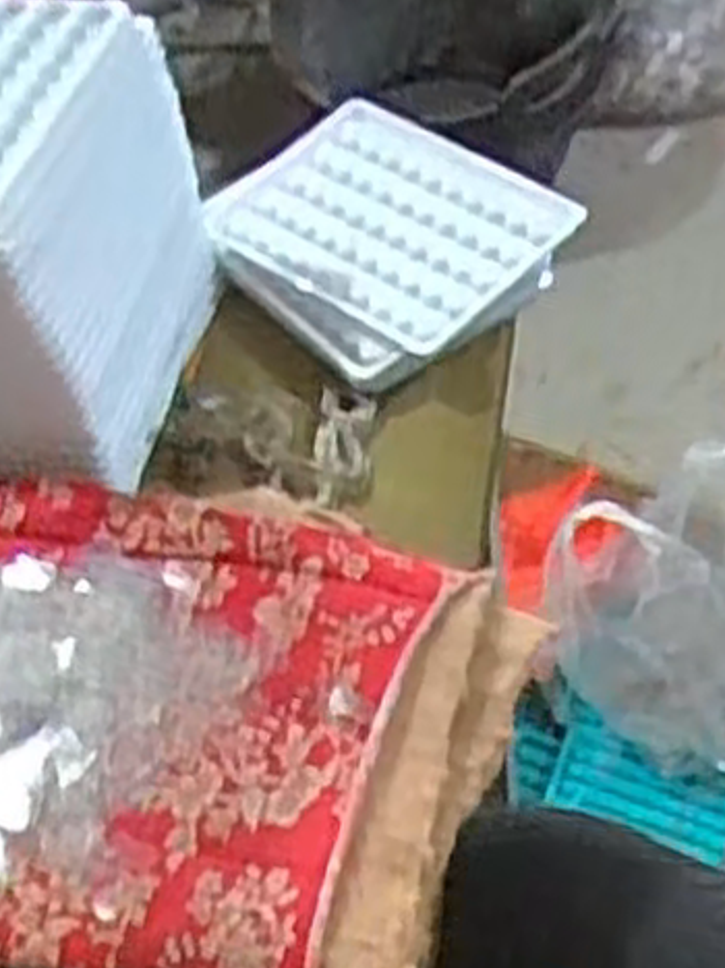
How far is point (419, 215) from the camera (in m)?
0.586
